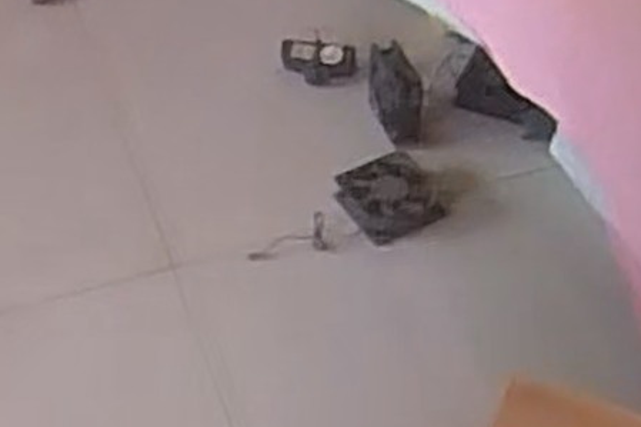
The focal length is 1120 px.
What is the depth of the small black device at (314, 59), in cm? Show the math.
Endpoints: (281, 62), (358, 64)
Actual size ~ 12.2 cm
Size in the image = sqrt((358 - 281)**2 + (64 - 62)**2) = 77 px
Distance = focal length * actual size / size in the image = 1120 * 12.2 / 77 = 177.5 cm
